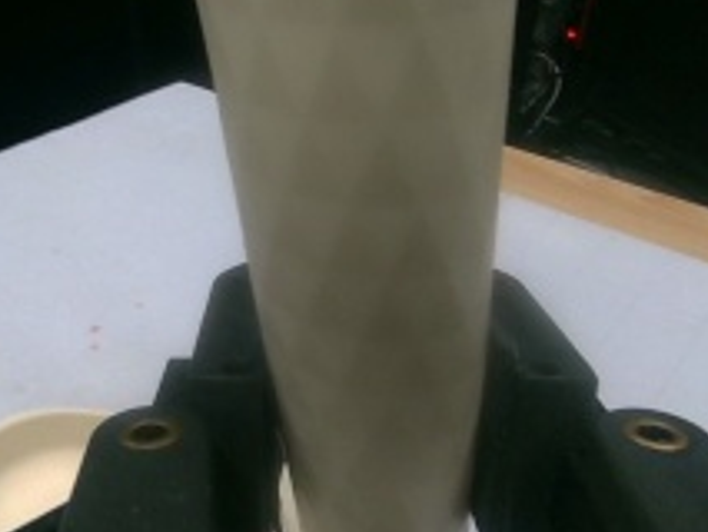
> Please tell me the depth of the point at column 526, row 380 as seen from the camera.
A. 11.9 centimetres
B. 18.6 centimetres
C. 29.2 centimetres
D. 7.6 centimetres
D.
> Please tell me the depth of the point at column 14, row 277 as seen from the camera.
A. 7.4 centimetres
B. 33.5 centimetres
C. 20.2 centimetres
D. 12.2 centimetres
B.
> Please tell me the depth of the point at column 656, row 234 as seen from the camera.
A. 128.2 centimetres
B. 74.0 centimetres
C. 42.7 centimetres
C.
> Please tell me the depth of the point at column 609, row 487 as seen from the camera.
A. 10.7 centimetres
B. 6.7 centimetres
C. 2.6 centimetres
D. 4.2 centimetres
B.
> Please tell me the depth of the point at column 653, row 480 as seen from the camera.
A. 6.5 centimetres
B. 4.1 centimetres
A.
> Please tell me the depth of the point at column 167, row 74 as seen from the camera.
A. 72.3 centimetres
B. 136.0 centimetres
B.
